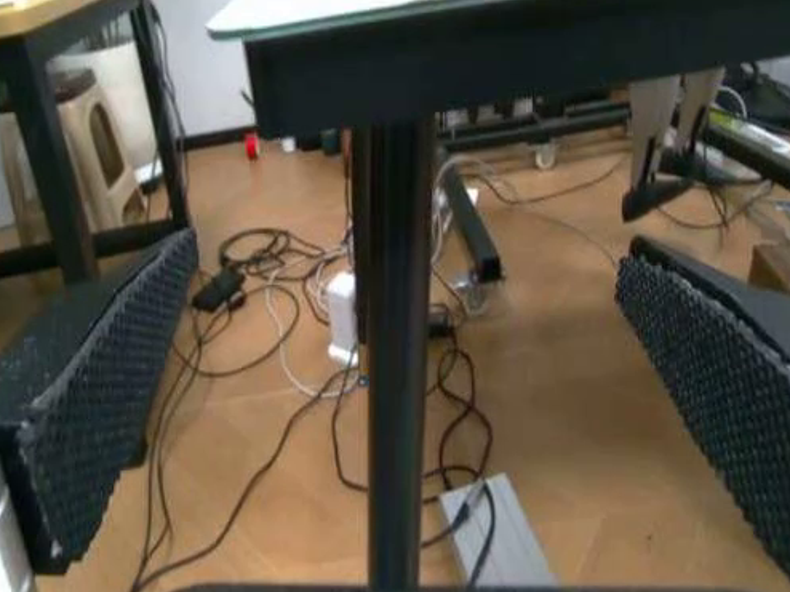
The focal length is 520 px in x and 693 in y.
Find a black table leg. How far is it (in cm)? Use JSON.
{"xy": [403, 148], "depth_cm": 32.3}
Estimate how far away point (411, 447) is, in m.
0.400
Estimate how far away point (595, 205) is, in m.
1.769
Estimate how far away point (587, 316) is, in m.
1.352
